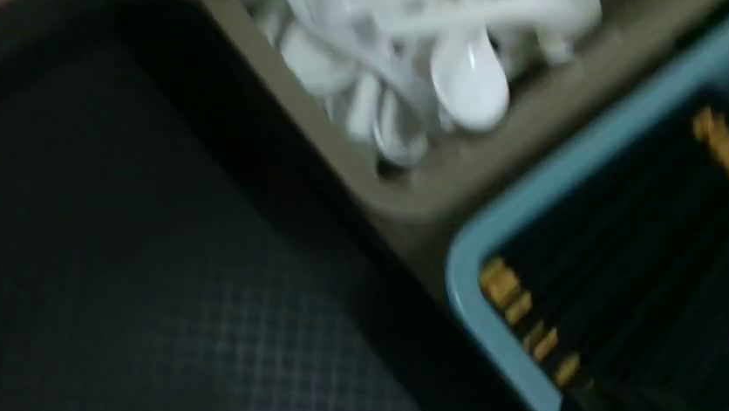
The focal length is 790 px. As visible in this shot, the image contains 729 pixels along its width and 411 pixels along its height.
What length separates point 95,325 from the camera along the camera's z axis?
15.61 inches

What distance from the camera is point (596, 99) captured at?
0.42m

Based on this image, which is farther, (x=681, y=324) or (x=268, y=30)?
(x=681, y=324)

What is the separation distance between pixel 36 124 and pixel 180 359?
5.66 inches

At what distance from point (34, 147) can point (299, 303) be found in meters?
0.16

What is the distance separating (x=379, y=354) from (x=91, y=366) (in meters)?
0.15

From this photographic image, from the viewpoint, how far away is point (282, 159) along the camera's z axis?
0.44 meters

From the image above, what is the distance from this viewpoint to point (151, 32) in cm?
43.6

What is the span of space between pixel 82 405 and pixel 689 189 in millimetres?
379

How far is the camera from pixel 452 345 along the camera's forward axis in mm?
449

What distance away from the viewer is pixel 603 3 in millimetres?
483

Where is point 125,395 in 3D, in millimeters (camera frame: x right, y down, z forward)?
(-122, 97, 394)

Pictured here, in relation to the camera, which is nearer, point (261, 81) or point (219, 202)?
point (261, 81)

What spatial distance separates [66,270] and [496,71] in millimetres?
243

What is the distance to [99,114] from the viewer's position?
420 millimetres

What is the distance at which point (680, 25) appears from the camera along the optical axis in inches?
17.59

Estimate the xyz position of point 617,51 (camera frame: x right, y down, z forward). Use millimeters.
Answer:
(134, -82, 434)

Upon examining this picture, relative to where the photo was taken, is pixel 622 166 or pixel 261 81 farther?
pixel 622 166

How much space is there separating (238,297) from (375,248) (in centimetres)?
8.3

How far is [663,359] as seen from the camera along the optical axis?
0.47 meters

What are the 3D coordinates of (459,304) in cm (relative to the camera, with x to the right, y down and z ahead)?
(4.4, 4.6, 36.8)
